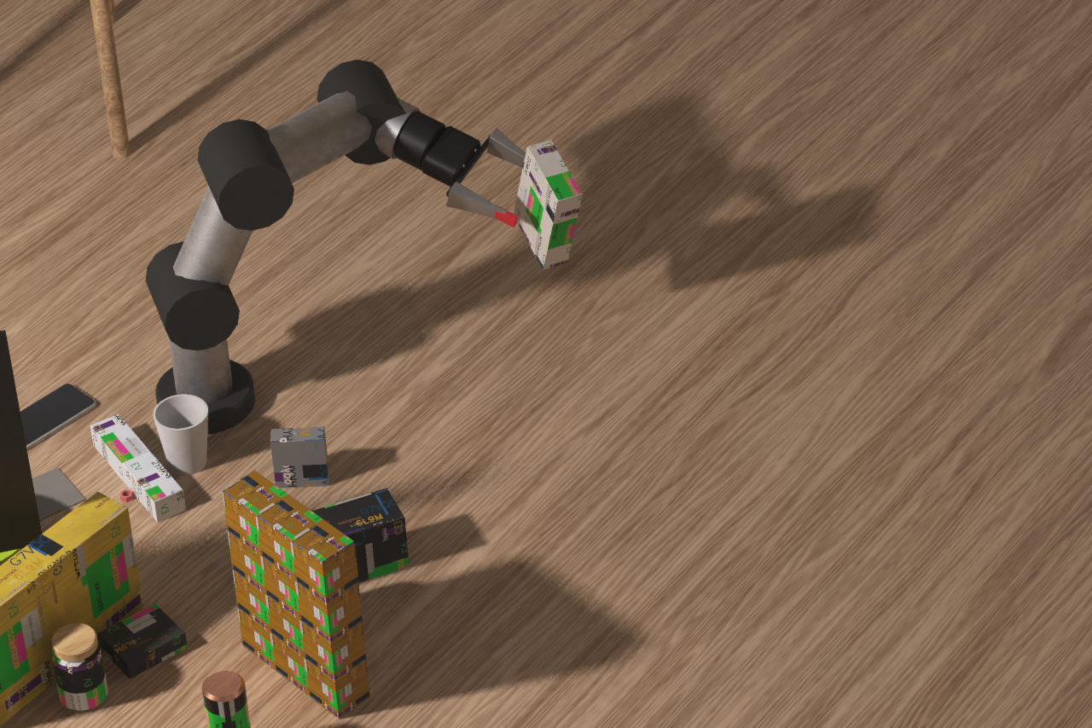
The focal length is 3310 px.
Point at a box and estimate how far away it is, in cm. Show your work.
Location: (299, 457)
Edge pixels: (272, 458), (326, 456)
Span in the image = sqrt((326 - 272)^2 + (458 - 456)^2) = 54 px
Physical span ≈ 7.4 cm
Depth = focal length * physical span / span in the image = 3310 * 7.4 / 54 = 453.6 cm
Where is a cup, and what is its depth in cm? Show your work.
Location: (183, 432)
Edge pixels: (180, 395), (180, 474)
Span in the image = 474 - 395 = 79 px
Physical span ≈ 10.9 cm
Depth = focal length * physical span / span in the image = 3310 * 10.9 / 79 = 456.7 cm
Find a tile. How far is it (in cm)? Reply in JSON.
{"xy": [55, 494], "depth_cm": 455.1}
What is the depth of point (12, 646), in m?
4.170
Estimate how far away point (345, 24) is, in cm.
542.7
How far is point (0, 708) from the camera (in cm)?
420.0
